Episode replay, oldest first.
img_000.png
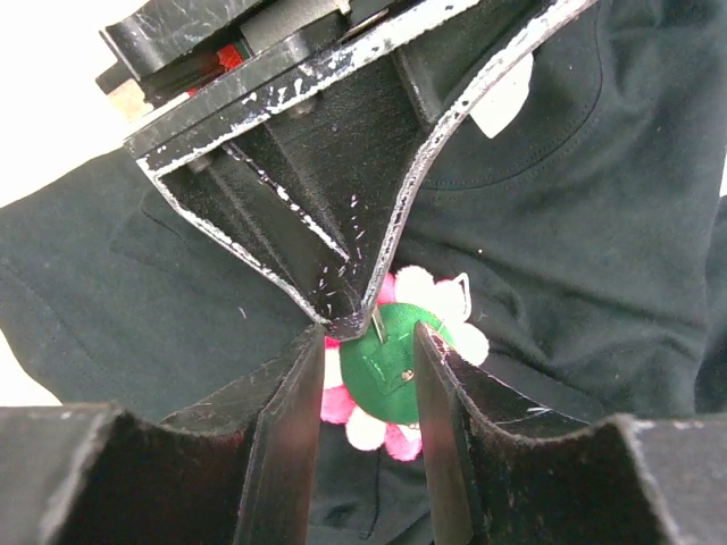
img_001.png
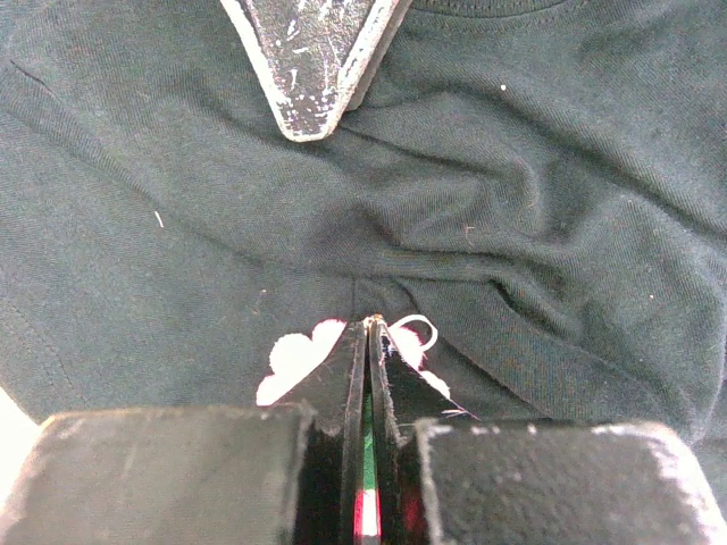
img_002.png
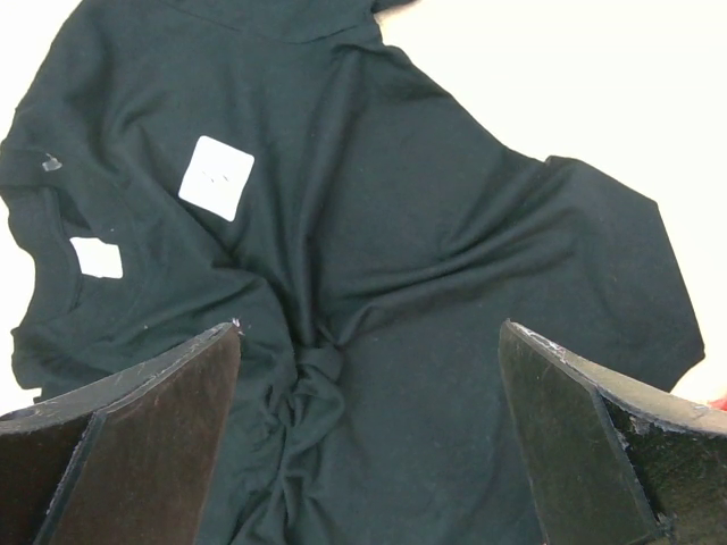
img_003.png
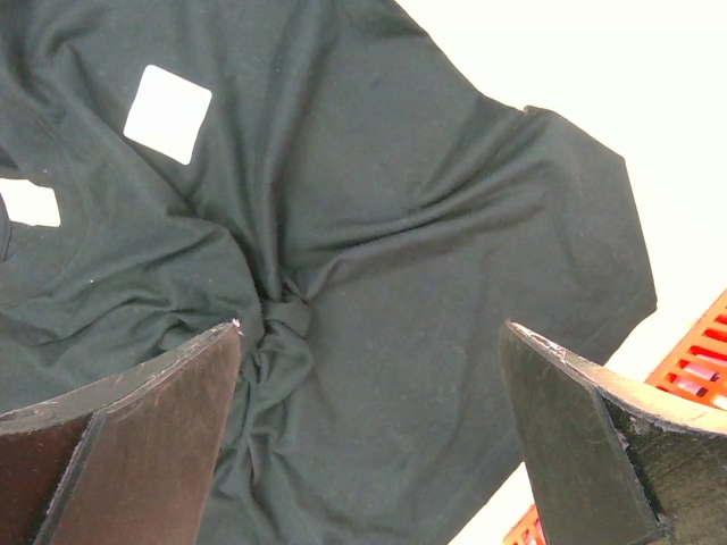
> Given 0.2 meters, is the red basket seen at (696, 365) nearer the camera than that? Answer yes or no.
No
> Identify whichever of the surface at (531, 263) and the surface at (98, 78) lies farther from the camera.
The surface at (531, 263)
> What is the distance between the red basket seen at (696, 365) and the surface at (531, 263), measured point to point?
Roughly 0.159 meters
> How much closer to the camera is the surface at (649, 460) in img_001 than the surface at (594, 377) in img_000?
0.138 meters
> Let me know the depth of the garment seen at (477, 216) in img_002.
Roughly 0.330 meters
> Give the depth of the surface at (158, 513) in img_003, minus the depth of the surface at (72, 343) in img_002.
-0.239 meters
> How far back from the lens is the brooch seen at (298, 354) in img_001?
Roughly 0.147 meters
